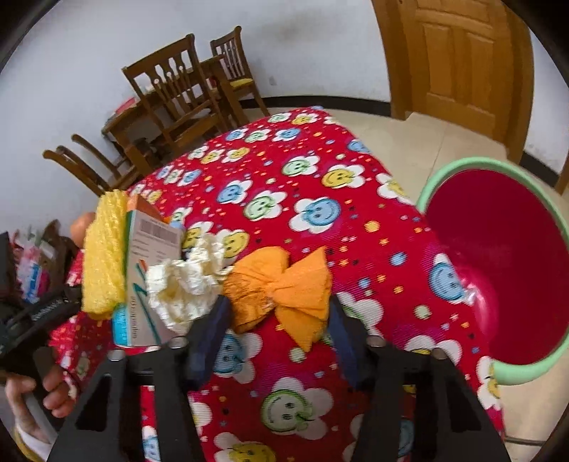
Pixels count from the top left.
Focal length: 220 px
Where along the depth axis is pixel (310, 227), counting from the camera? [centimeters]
About 15.9 cm from the camera.

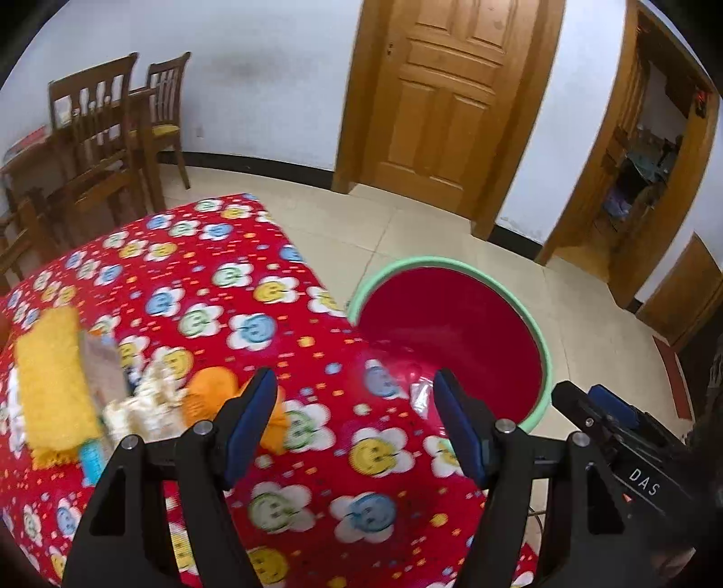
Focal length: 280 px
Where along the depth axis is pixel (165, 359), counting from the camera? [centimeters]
About 17.5 cm from the camera.

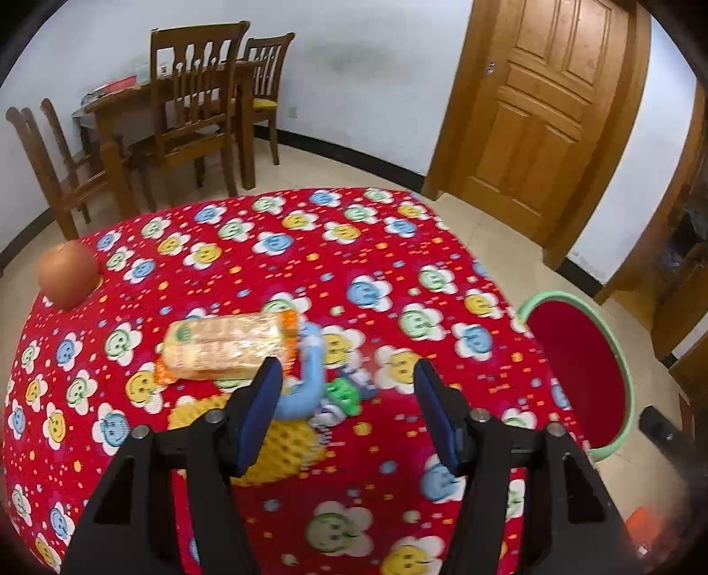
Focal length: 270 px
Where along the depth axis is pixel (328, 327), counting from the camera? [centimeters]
About 20.3 cm from the camera.

